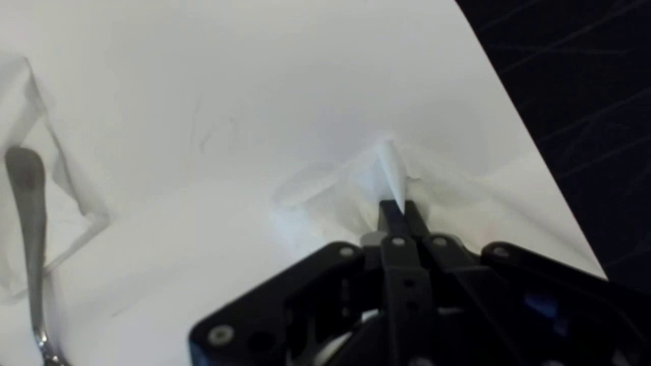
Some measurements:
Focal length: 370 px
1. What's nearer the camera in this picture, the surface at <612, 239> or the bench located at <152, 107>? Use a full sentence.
Of the two, the surface at <612, 239> and the bench located at <152, 107>, the one nearest the camera is the bench located at <152, 107>.
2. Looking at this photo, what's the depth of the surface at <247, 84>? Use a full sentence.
The camera sees the surface at <247, 84> at a depth of 17.5 cm.
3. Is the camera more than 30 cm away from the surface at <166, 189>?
No
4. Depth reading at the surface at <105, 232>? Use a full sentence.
The surface at <105, 232> sits 19.3 cm from the camera.
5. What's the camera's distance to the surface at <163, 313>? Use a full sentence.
As far as I can tell, the surface at <163, 313> is 19.9 cm from the camera.
